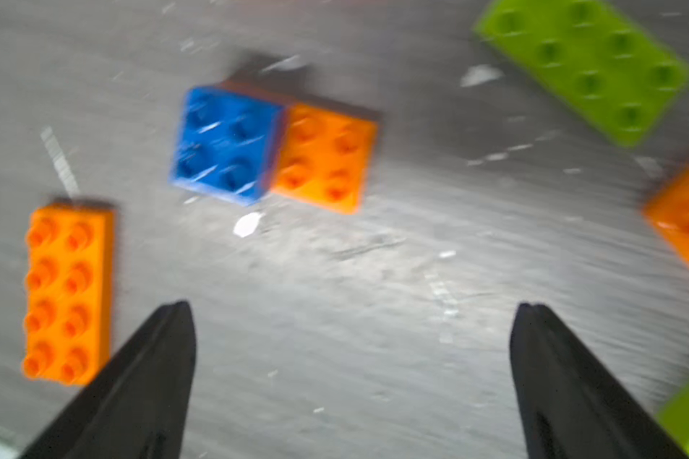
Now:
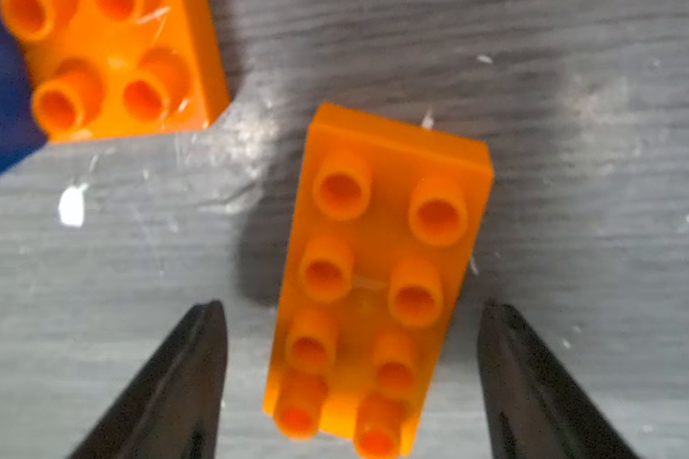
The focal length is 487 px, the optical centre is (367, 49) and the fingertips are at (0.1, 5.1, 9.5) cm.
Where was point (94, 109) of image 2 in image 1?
[301, 184]
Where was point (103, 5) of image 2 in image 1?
[333, 143]
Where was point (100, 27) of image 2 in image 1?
[324, 151]
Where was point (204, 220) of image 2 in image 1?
[314, 258]
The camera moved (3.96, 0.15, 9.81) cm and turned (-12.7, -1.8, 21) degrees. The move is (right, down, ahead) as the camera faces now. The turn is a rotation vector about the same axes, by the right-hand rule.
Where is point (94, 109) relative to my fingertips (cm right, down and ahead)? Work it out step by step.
Match in image 1: (301, 184)
Lens distortion: small
With the camera's turn undone = (301, 184) rotated by (12.7, 1.8, -21) degrees = (350, 86)
Disparity in x = 350 − 94 = 256 px
Pixels from centre = 350 − 367 = -17 px
Depth = (focal length × move right − pixels from centre × move ahead) / disparity = (487 × 3.96 − (-17) × 9.81) / 256 = (1928.52 − (-166.77)) / 256 = 2095.29 / 256 = 8.2 cm
Right of the camera = (x − centre x) × depth / focal length = (94 − 367) × 8.2 / 487 = -4.6 cm
Down from the camera = (y − centre y) × depth / focal length = (109 − 49) × 8.2 / 487 = 1.0 cm
Offset = (right, down, depth) − fingertips = (-4.6, 1.0, 8.2) − (0.1, 5.1, 9.5) = (-4.7, -4.1, -1.3) cm
If I closed now, would that point be between the fingertips? no
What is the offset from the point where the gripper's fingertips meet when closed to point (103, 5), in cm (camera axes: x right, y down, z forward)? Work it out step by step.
Match in image 1: (333, 143)
Lens distortion: small
With the camera's turn undone = (333, 143) rotated by (12.7, 1.8, -21) degrees = (364, 39)
Disparity in x = 364 − 103 = 261 px
Pixels from centre = 364 − 367 = -3 px
Depth = (focal length × move right − pixels from centre × move ahead) / disparity = (487 × 3.96 − (-3) × 9.81) / 261 = (1928.52 − (-29.43)) / 261 = 1957.95 / 261 = 7.5 cm
Right of the camera = (x − centre x) × depth / focal length = (103 − 367) × 7.5 / 487 = -4.1 cm
Down from the camera = (y − centre y) × depth / focal length = (5 − 49) × 7.5 / 487 = -0.7 cm
Offset = (right, down, depth) − fingertips = (-4.1, -0.7, 7.5) − (0.1, 5.1, 9.5) = (-4.2, -5.8, -2.0) cm
If I closed now, would that point be between the fingertips? no
